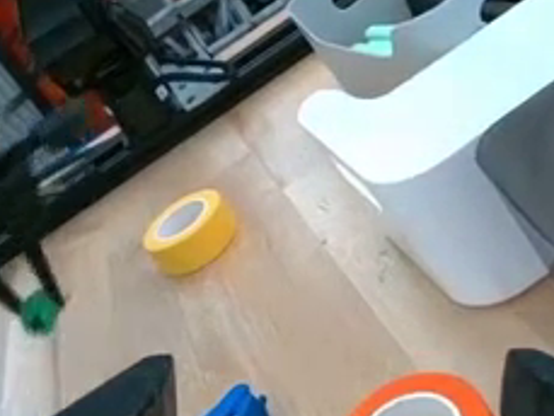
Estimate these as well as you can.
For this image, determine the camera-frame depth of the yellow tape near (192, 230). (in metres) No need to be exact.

0.51 meters

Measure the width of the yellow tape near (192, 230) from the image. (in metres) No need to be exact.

0.06 meters

